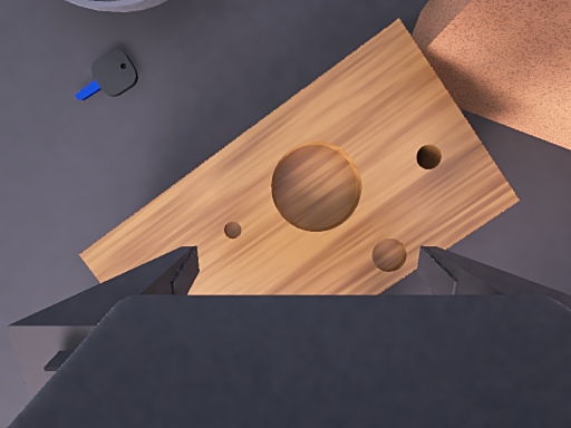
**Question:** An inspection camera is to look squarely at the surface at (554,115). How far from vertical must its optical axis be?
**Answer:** 90 degrees

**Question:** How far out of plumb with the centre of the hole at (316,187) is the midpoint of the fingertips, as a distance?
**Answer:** 32 mm

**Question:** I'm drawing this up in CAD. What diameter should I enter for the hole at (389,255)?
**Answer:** 18 mm

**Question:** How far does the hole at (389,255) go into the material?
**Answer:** 5 mm

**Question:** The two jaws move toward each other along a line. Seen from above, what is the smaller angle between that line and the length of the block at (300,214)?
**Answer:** 35 degrees

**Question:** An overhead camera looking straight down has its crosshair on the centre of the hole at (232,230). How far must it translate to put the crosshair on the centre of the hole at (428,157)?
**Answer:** 107 mm

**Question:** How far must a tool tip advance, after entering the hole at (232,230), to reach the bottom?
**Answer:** 4 mm

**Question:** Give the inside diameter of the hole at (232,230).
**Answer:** 9 mm

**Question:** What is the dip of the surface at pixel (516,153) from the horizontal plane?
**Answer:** 0 degrees

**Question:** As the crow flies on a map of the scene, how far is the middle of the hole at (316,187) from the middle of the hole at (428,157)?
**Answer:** 59 mm

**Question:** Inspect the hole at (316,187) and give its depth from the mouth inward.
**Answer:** 14 mm

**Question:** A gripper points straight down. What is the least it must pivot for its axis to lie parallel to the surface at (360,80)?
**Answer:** 90 degrees

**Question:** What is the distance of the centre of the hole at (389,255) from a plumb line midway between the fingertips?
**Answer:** 43 mm

